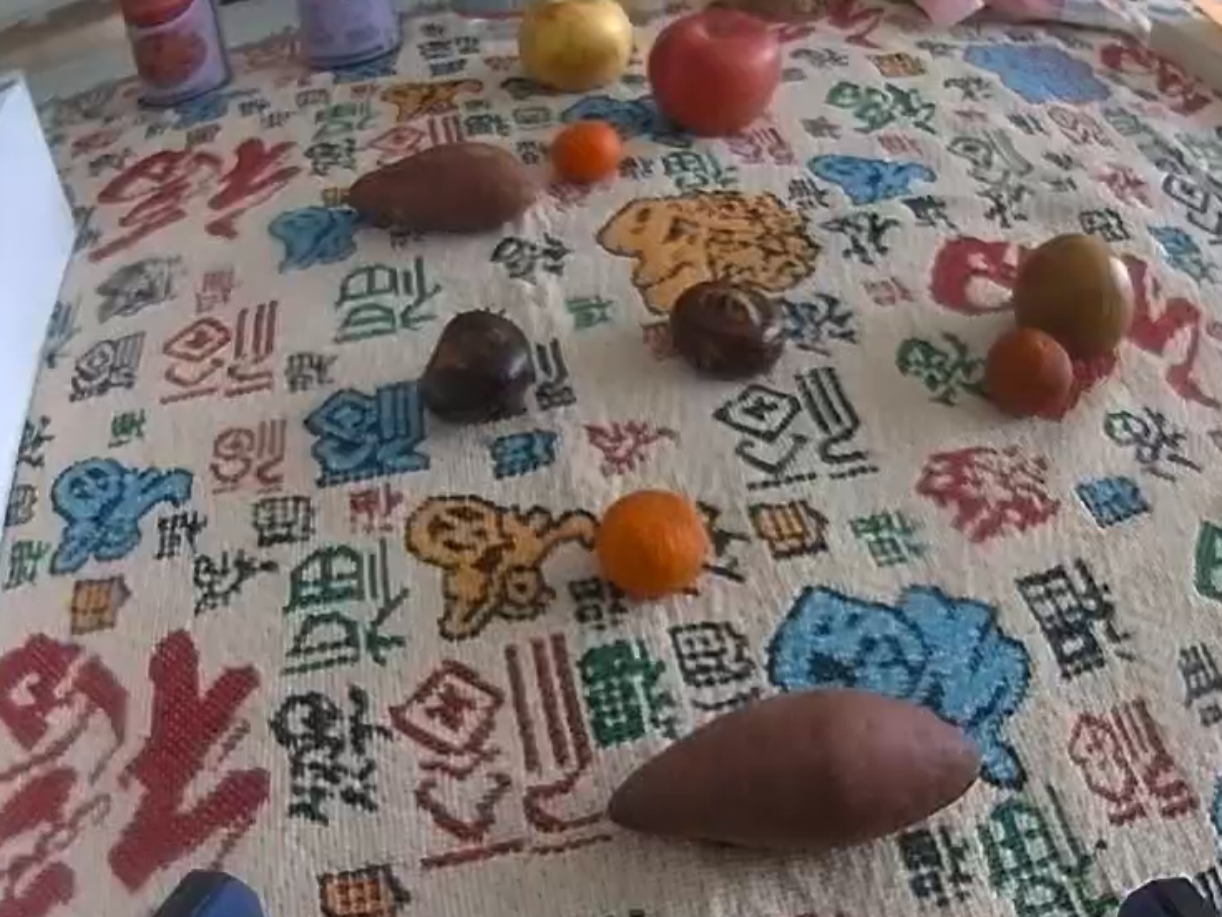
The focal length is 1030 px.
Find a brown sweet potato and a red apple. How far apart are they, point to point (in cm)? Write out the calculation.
Brown sweet potato: at (792, 771), depth ≈ 23.0 cm
Red apple: at (714, 70), depth ≈ 45.4 cm
Gap in the image plane ≈ 29.4 cm
Depth gap = 45.4 - 23.0 = 22.4 cm
Distance = √(gap in the image plane² + depth gap²) = √(29.4² + 22.4²) = 37.0 cm
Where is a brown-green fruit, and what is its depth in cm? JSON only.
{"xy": [1075, 294], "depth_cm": 35.3}
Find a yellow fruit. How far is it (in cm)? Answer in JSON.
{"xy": [576, 42], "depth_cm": 49.5}
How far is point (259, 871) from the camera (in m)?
0.25
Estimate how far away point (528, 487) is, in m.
0.33
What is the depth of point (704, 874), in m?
0.25
